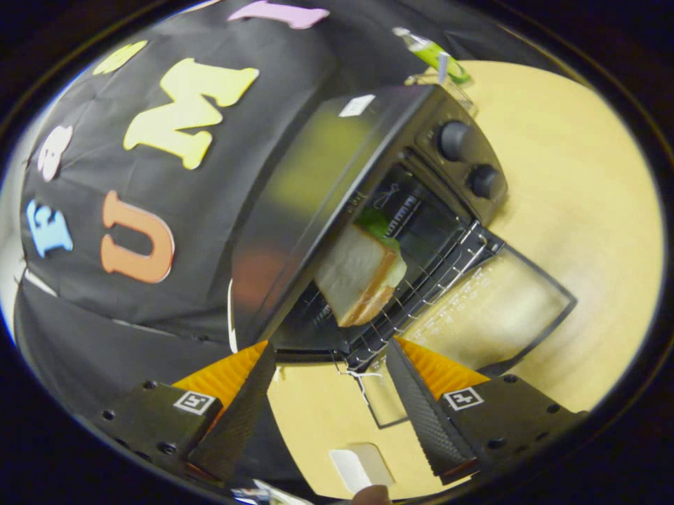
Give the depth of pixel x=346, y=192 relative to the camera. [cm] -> 13.1 centimeters
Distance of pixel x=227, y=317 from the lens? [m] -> 0.674 meters
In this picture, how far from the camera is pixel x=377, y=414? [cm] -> 23.0 centimeters
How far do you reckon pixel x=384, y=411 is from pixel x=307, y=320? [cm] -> 19.1 centimeters
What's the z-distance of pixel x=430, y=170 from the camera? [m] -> 0.142 meters
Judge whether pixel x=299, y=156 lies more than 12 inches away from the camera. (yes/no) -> No
